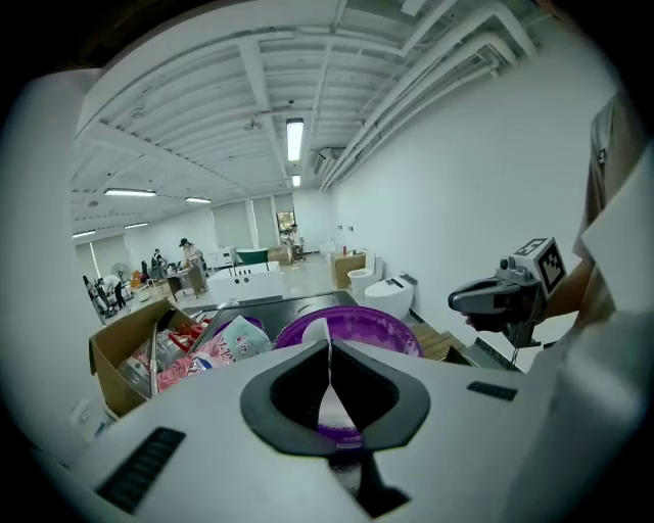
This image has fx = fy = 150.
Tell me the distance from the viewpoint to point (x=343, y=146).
Around 262 centimeters.
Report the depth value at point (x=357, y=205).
Around 343 centimeters.
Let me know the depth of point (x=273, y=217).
Around 464 centimeters.
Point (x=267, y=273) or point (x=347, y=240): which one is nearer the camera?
Point (x=267, y=273).
